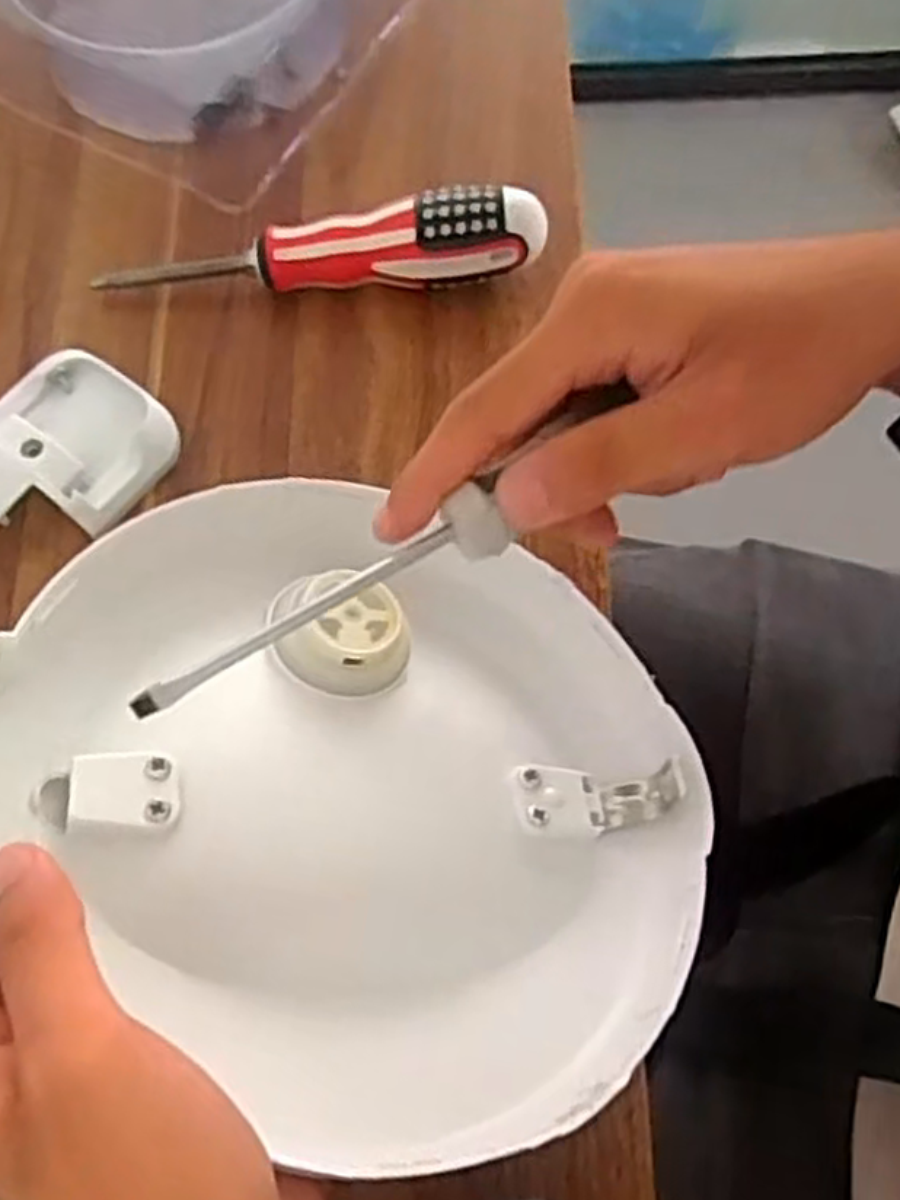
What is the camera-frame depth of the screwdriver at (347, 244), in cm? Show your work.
Edge pixels: (96, 291), (546, 216)
Physical size across the view ≈ 18.4 cm
Size in the image = sqrt((546 - 96)^2 + (291 - 216)^2) = 456 px
Focal length ≈ 1030 px
Depth = focal length * physical size / size in the image = 1030 * 18.4 / 456 = 41.6 cm
